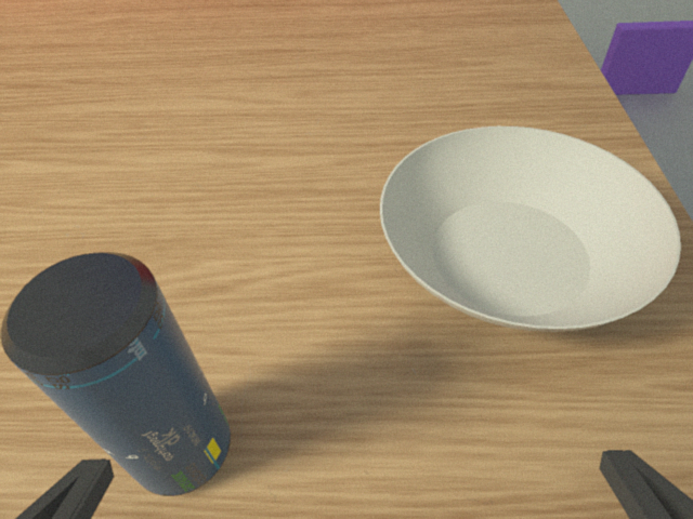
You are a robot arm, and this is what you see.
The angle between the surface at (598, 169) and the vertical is 34 degrees.
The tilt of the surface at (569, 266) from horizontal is 0 degrees.
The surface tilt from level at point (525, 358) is 0 degrees.
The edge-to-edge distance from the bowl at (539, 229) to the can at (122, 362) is 12.3cm.
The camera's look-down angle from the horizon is 49 degrees.
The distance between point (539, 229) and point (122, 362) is 29.3cm.
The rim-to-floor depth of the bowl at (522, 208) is 4.2cm.
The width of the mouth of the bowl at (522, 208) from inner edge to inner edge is 17.6cm.
